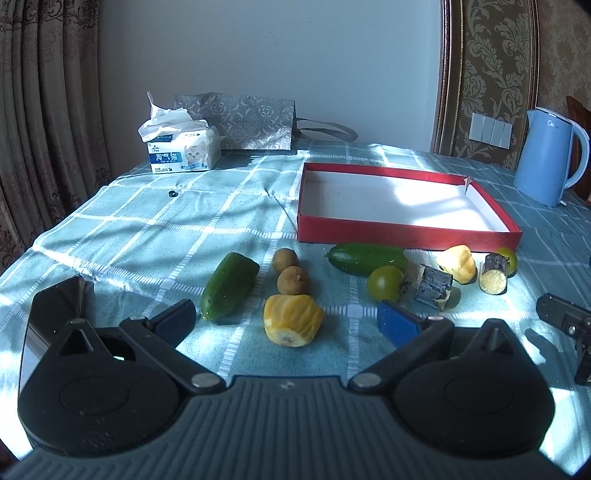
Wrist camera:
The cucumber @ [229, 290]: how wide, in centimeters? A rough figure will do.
4
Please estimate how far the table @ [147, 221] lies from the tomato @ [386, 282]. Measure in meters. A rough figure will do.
0.31
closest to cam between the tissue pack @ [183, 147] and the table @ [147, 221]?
table
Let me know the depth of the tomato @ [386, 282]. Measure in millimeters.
220
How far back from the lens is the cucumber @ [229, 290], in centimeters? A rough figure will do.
22
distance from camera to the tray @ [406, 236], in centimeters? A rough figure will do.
29
